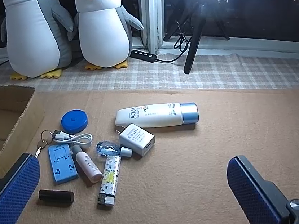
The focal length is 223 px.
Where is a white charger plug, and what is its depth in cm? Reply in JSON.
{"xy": [135, 139], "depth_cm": 34.1}
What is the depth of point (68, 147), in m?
0.359
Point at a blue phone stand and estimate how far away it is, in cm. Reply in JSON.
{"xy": [61, 162], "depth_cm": 33.3}
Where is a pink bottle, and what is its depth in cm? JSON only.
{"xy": [87, 165], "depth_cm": 31.4}
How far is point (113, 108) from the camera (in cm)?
43.2
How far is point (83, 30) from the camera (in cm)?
48.3
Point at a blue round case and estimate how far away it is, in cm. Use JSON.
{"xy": [74, 121], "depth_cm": 39.5}
